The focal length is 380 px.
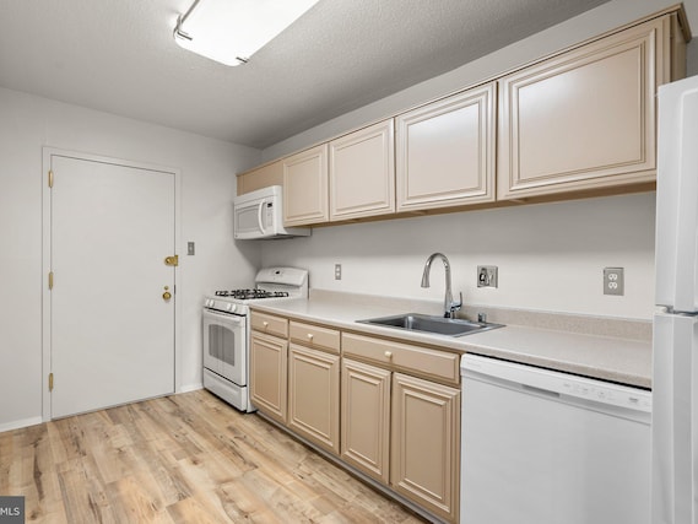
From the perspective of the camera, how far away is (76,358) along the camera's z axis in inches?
113

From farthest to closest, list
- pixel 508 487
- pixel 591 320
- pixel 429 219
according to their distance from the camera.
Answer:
pixel 429 219 → pixel 591 320 → pixel 508 487

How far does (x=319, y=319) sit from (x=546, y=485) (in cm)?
134

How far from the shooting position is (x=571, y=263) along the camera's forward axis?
1.87 meters

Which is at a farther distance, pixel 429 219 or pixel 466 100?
pixel 429 219

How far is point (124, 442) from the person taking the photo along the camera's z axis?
2466mm

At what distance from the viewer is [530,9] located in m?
1.85

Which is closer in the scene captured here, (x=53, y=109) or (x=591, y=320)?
(x=591, y=320)

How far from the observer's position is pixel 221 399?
3.29 meters

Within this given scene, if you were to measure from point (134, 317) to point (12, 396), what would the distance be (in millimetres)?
938

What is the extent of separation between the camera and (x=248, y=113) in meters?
3.08

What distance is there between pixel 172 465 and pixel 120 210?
2.06 metres

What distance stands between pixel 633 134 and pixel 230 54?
190 centimetres

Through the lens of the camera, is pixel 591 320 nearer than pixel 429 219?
Yes

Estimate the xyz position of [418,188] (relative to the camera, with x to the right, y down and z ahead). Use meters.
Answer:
(0.39, -0.42, 2.15)

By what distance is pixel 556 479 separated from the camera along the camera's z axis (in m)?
1.32

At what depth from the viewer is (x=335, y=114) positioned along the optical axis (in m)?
3.13

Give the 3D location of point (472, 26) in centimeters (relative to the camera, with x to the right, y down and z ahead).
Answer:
(64, -122, 197)

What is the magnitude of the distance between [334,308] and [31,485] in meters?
1.98

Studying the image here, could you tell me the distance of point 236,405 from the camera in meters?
3.03

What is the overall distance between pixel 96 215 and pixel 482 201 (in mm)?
2915

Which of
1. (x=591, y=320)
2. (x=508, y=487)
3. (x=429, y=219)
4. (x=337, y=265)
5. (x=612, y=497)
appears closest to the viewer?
(x=612, y=497)

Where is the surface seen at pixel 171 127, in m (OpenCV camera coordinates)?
(-1.63, -1.23, 3.35)
